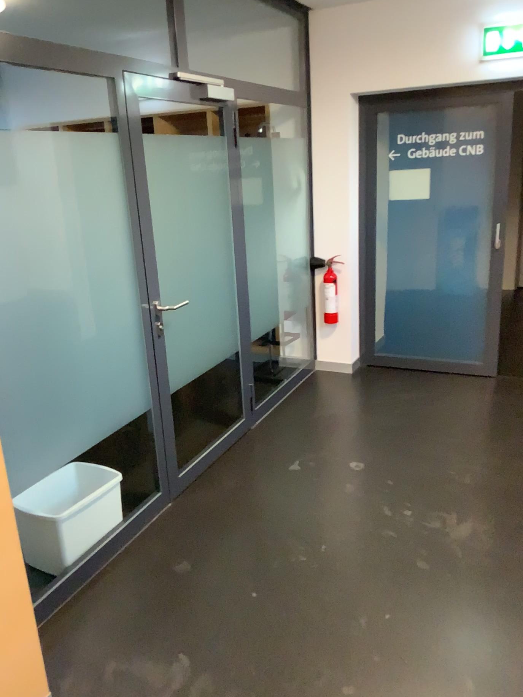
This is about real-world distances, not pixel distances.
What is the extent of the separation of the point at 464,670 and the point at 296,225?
3.33m

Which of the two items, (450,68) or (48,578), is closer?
(48,578)

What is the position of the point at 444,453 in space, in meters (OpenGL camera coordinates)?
(1.02, -0.59, -3.39)

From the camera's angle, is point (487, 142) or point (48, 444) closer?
point (48, 444)

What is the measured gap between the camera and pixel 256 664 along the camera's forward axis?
6.69 feet

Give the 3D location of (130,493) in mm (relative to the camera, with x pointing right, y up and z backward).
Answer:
(-674, -746, -3121)

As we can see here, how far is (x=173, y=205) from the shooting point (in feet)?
9.49

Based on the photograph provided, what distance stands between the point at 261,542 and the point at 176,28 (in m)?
2.43

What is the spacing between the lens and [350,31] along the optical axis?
4.06 m

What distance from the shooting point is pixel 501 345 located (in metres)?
4.46

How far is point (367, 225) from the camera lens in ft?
14.9

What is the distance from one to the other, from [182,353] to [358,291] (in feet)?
6.55

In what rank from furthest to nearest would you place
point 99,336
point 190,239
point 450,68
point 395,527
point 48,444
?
point 450,68, point 190,239, point 395,527, point 99,336, point 48,444

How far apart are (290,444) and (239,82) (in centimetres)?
216

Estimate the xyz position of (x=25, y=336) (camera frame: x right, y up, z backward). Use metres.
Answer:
(-0.83, 0.04, -2.12)

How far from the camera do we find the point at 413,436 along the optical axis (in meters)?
3.62

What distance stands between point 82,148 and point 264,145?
95.1 inches

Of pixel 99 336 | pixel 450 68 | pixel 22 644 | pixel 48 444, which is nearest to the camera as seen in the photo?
pixel 22 644

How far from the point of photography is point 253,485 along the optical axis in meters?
3.17

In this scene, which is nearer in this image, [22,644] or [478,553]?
[22,644]

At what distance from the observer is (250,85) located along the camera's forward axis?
3.58 meters

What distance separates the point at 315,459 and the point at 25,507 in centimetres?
156

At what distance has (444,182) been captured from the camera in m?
4.29
